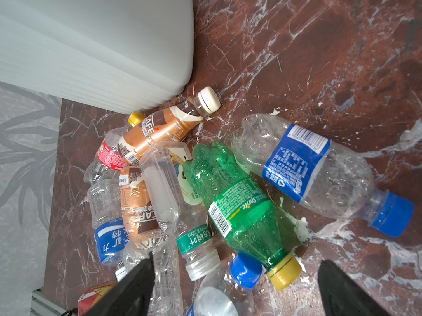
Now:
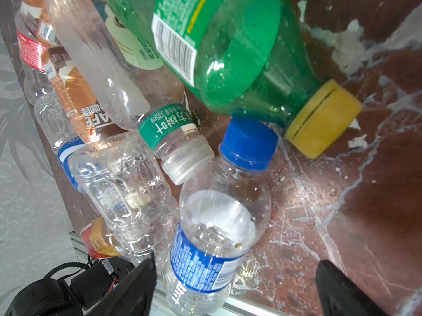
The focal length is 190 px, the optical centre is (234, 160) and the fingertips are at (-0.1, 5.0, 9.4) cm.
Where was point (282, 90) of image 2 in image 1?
[268, 251]
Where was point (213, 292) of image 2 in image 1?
out of view
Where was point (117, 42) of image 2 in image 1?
[181, 188]
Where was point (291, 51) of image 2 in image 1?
[273, 234]
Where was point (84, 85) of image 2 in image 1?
[144, 193]
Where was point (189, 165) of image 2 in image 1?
[205, 270]
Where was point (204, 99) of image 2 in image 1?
[228, 243]
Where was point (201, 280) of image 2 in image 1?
out of view
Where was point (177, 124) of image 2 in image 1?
[202, 240]
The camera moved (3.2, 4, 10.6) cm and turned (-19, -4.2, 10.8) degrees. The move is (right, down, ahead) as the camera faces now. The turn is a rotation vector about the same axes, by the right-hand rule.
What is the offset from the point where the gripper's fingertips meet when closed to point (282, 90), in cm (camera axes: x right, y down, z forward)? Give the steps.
Same point in image 1: (268, 251)
Lens distortion: small, but non-square pixels can throw off triangulation
Estimated depth ≈ 8.0 cm
Right of the camera ≈ 2.1 cm
Down from the camera ≈ -2.8 cm
Offset = (right, down, depth) − fingertips = (2.1, -2.8, 8.0) − (-0.1, 5.0, 9.4) = (2.2, -7.8, -1.4) cm
If I closed now, would that point be between the fingertips? no
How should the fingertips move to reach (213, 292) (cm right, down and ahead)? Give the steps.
Same point in image 1: out of view, so can't triangulate
Estimated depth ≈ 13.5 cm
Right of the camera ≈ -1.4 cm
Down from the camera ≈ 8.8 cm
Offset = (right, down, depth) − fingertips = (-1.4, 8.8, 13.5) − (-0.1, 5.0, 9.4) = (-1.3, 3.8, 4.1) cm
If I closed now, would that point be between the fingertips? no
